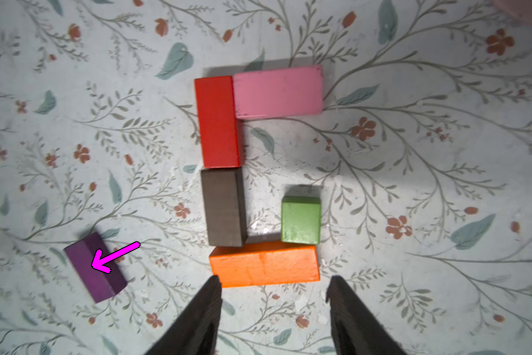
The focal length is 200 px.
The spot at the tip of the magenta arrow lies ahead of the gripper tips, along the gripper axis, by 6.9 cm.
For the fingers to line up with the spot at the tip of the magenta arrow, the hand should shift 17.4 cm left.
